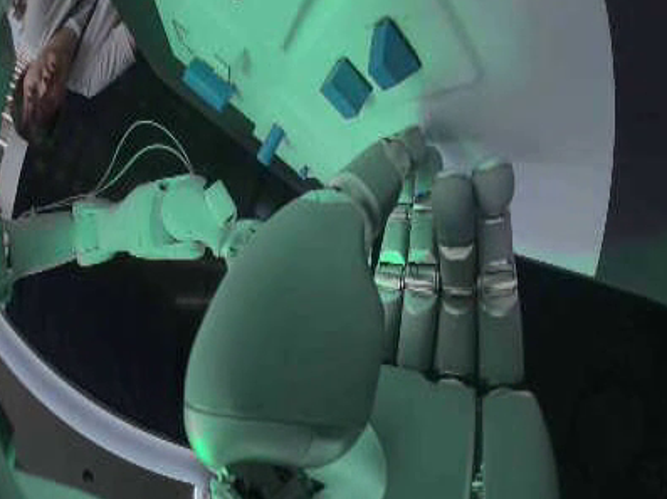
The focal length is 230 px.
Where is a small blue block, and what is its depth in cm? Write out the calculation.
Location: (392, 61)
Edges: (373, 35), (404, 79)
Size in pixels = sqrt((404 - 373)^2 + (79 - 35)^2) = 54 px
True size ≈ 1.9 cm
Distance = focal length * true size / size in pixels = 230 * 1.9 / 54 = 8.1 cm
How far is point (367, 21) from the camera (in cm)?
8.2
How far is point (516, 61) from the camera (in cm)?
6.3
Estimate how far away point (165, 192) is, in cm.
28.9
